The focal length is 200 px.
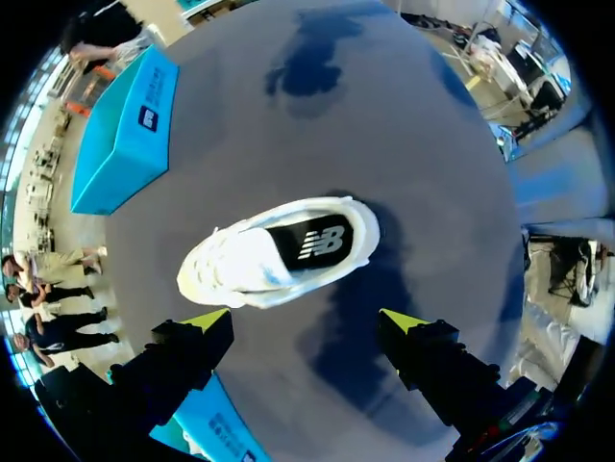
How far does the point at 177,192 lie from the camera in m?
0.322

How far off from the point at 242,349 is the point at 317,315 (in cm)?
14.9

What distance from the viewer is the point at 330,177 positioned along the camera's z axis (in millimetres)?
278

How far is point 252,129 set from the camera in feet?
0.983

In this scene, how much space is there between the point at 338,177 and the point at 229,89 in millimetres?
295

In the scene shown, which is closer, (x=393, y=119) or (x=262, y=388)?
(x=393, y=119)

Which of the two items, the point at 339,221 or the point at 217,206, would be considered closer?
the point at 339,221

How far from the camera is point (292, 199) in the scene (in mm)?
286

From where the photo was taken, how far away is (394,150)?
26.4 cm

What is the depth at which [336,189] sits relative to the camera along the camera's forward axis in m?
0.277

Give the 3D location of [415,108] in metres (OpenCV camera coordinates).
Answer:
(0.185, -0.215, 0.256)

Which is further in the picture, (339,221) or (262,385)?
(262,385)

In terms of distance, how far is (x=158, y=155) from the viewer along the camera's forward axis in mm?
298

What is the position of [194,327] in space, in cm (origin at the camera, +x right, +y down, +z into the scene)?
(-4.6, 3.8, 6.9)

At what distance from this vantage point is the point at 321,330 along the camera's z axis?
276 mm

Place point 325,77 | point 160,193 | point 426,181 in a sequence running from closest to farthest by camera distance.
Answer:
point 426,181
point 325,77
point 160,193

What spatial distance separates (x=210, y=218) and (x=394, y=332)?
309 mm

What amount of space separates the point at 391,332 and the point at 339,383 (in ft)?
0.888

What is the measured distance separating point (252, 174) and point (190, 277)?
177 mm

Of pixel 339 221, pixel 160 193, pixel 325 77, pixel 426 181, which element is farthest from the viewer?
pixel 160 193

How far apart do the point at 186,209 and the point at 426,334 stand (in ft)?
1.223

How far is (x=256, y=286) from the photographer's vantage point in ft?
0.618

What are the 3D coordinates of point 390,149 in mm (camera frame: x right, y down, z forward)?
(126, -128, 264)
